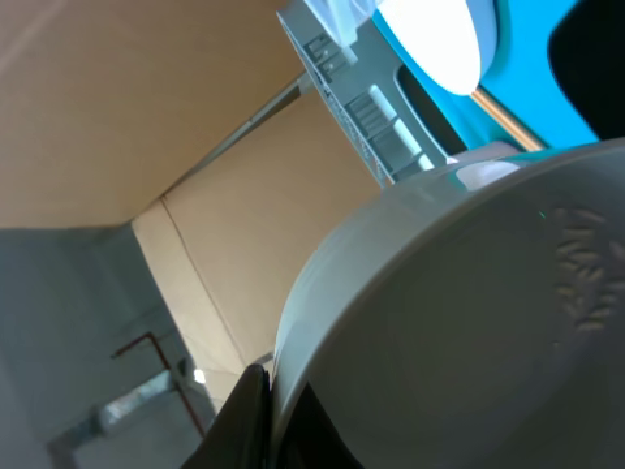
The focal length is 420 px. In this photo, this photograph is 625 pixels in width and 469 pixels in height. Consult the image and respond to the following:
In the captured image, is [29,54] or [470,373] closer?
[470,373]

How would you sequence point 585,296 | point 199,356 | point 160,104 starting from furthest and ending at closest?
point 199,356, point 160,104, point 585,296

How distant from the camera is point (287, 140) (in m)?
1.086

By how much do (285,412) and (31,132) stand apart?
0.721 meters

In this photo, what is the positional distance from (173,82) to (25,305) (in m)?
2.418

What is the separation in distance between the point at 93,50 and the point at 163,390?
8.440 ft

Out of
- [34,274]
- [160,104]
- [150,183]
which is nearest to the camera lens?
[160,104]

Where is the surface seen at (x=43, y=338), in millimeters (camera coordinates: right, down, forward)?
(-1669, 644, 2464)

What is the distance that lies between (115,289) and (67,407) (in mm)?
768

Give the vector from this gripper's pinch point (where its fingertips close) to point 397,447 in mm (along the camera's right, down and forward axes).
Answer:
(36, 34, 43)

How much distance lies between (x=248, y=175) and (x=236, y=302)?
13.86 inches

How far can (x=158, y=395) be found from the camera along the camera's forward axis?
2.683m

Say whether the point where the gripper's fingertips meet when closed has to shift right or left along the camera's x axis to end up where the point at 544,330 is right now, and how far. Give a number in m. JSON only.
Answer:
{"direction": "right", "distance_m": 0.082}

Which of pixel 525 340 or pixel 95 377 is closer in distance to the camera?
pixel 525 340

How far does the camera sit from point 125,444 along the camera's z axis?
260.1 centimetres

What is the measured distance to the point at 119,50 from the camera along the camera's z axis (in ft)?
1.901

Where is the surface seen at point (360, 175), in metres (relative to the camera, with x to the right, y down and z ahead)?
(0.116, -0.148, 1.073)

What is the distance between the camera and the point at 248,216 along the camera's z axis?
1.126 m

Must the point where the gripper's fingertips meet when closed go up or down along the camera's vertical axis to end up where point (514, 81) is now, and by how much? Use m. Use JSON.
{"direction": "up", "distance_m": 0.143}

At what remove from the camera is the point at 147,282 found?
9.128ft

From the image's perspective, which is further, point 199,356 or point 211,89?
point 199,356

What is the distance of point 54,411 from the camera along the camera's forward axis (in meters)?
2.397

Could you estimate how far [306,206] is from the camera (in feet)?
3.609

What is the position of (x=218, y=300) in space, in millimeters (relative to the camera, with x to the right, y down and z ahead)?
(-266, 184, 1165)

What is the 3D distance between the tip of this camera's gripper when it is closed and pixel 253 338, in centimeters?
110.8

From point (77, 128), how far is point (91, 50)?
0.167 m

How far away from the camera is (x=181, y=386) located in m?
2.674
